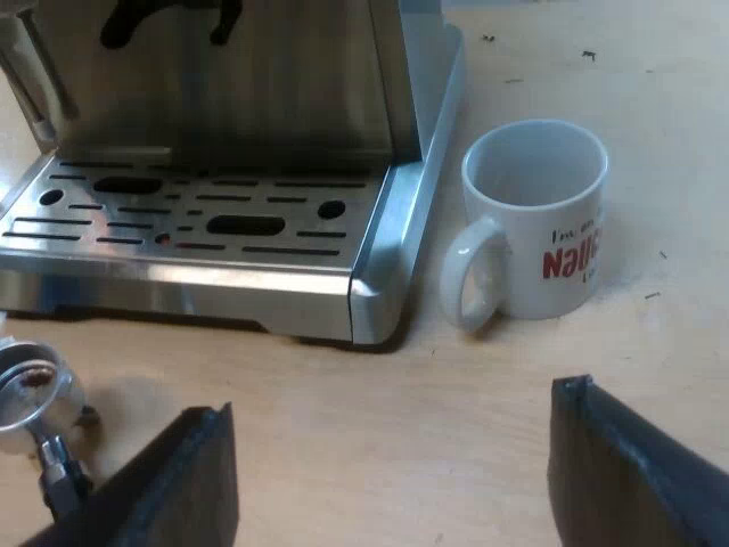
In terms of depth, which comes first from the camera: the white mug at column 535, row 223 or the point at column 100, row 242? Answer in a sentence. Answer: The white mug at column 535, row 223 is in front.
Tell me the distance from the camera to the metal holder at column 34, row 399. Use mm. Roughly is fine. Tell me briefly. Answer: Somewhere near 410 millimeters.
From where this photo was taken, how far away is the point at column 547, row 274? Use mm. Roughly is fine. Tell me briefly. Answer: Depth: 411 millimeters.
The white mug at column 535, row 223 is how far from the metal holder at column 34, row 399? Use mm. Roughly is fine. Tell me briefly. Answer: Somewhere around 305 millimeters.
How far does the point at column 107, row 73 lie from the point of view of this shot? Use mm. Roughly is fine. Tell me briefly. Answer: About 498 millimeters from the camera.
